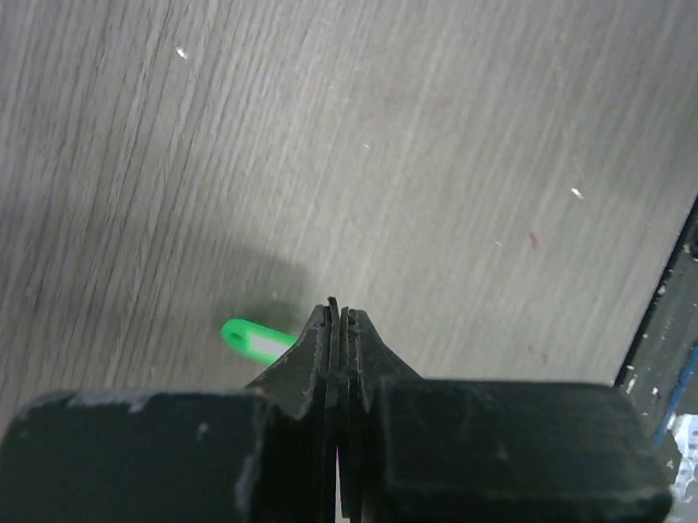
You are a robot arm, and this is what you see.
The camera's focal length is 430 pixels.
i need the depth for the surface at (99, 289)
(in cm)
14.6

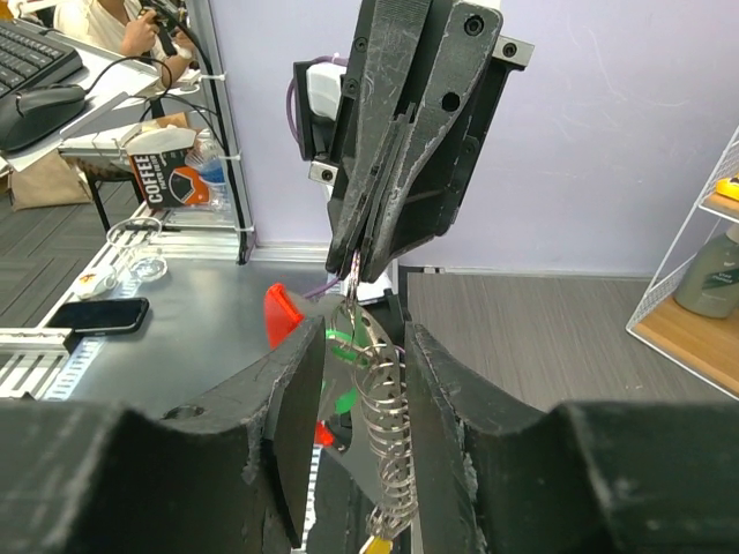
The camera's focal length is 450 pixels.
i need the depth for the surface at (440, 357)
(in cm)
10.8

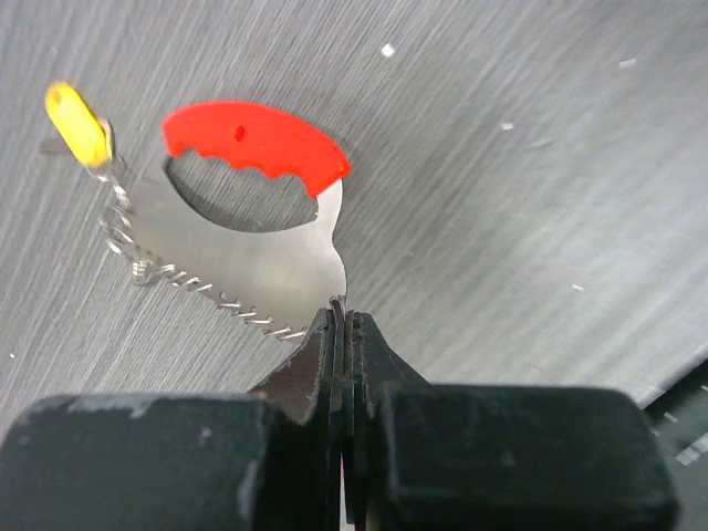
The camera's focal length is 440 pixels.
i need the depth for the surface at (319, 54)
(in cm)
19.8

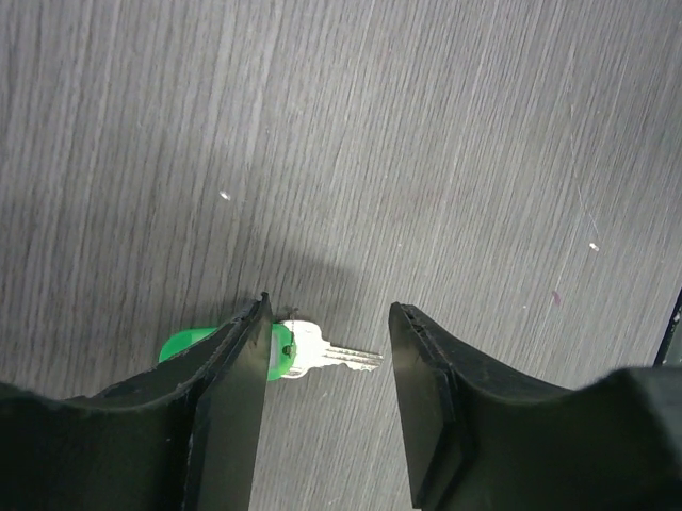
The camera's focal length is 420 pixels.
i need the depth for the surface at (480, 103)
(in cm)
17.4

